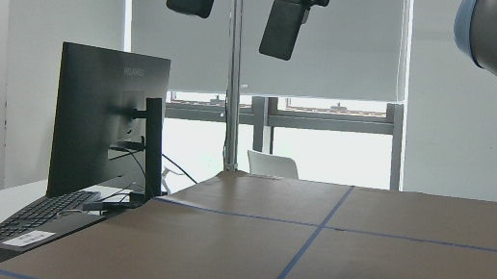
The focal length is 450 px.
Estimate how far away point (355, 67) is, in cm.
260.3
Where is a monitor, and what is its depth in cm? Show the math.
Pixel: (106, 85)
Opposite edges: (101, 182), (117, 51)
Span in pixels = sqrt((117 - 101)^2 + (182 - 51)^2) = 132 px
Physical span ≈ 31.0 cm
Depth = focal length * physical span / span in pixels = 450 * 31.0 / 132 = 105.7 cm
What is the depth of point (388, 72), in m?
2.556
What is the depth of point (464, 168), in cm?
239.8
